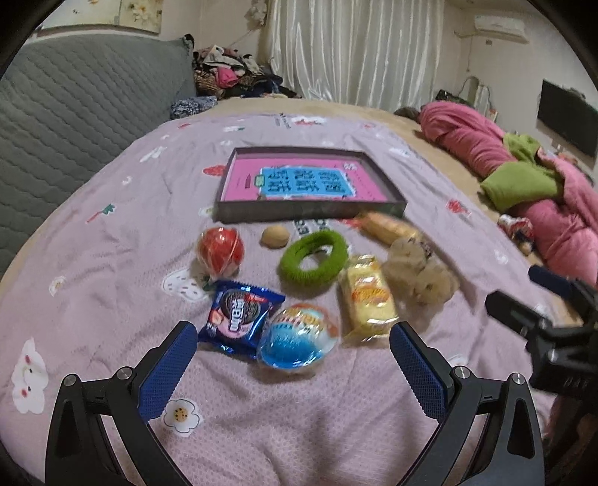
Query: In this picture, how far from the camera is the bed located at (112, 232), in mm?
Result: approximately 272 mm
Query: Along the viewing direction, how far away is the shallow box located at (310, 209), in mm?
Result: approximately 336 mm
Query: does the camera sit more than 100 mm from the spot at pixel (218, 314)
Result: yes
Query: Estimate how far from the lens the spot at pixel (326, 383) is. Give it in mm.
Result: approximately 163 mm
